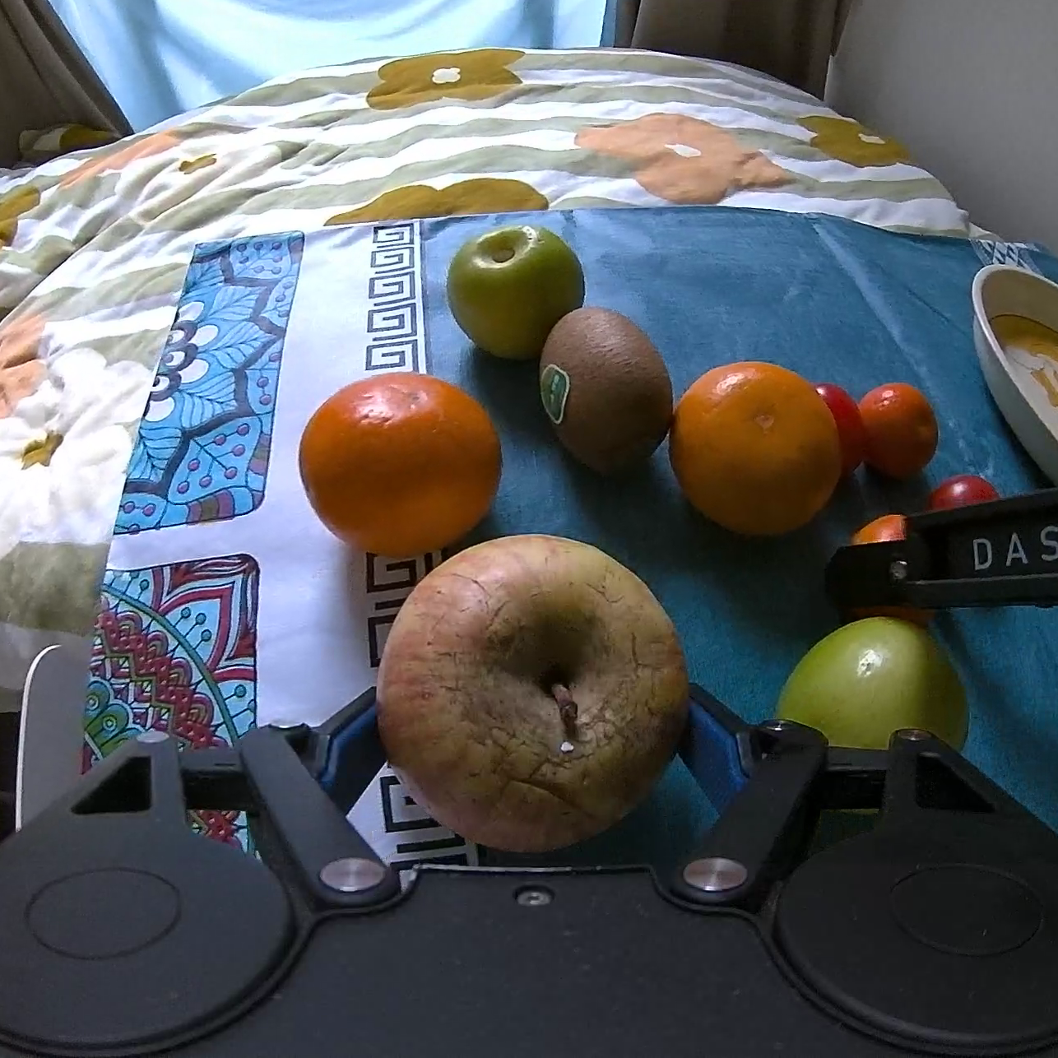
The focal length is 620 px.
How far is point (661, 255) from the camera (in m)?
0.284
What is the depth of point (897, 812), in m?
0.067
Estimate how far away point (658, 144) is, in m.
0.705
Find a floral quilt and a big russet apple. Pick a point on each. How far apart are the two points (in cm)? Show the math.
Floral quilt: pixel (132, 194), depth ~ 65.9 cm
Big russet apple: pixel (533, 689), depth ~ 11.7 cm
Difference in the image plane ~ 83.8 cm
Depth difference = 65.9 - 11.7 = 54.2 cm
Straight-line distance = sqrt(difference in the image plane**2 + depth difference**2) = sqrt(83.8**2 + 54.2**2) = 99.8 cm
